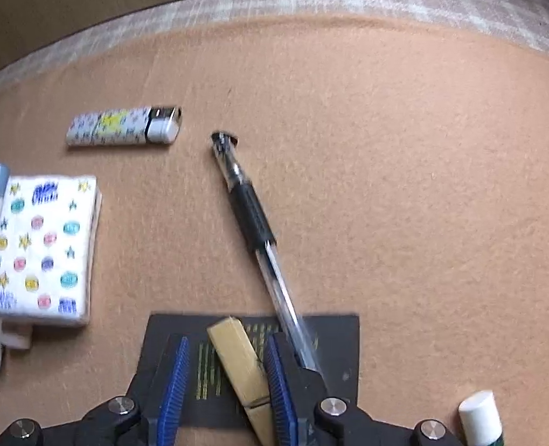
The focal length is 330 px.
depth at the spot at pixel [481, 312] (cm): 11.9
the spot at pixel [243, 3] depth (from camera) (cm): 21.7
the spot at pixel [177, 165] distance from viewpoint (cm): 16.6
farthest of the spot at pixel [475, 277] and the spot at pixel [9, 48]: spot at pixel [9, 48]
